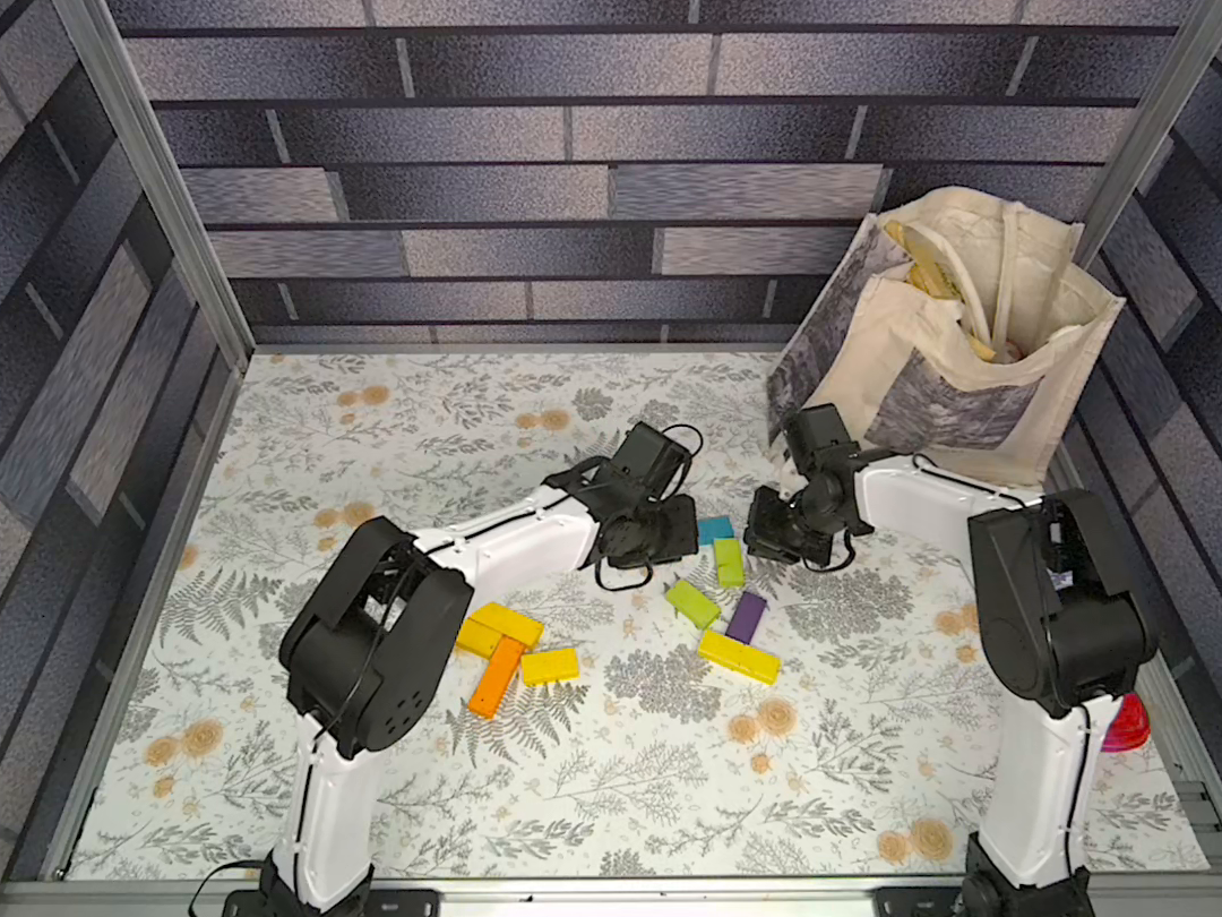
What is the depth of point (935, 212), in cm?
106.3
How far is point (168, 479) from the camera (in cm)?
108.9
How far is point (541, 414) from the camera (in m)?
1.160
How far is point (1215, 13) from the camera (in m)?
0.861
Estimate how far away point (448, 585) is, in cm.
52.5
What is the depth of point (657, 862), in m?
0.796
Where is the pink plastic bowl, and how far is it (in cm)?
(1129, 727), 77.2 cm
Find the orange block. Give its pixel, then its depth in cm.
(485, 700), 89.0 cm
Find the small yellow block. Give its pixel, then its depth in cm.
(560, 665), 92.1 cm
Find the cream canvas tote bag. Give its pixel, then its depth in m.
(938, 327), 0.889 m
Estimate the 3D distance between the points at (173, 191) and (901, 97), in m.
0.899
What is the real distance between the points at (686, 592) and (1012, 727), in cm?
41.7
